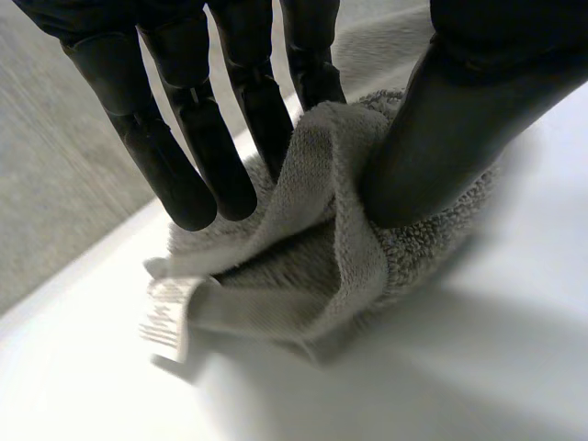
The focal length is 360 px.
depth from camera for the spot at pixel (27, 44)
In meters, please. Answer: 0.513 m
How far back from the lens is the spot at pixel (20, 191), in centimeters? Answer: 51.5 cm
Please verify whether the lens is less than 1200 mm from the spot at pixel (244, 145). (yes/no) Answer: Yes
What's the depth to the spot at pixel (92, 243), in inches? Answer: 22.4 in
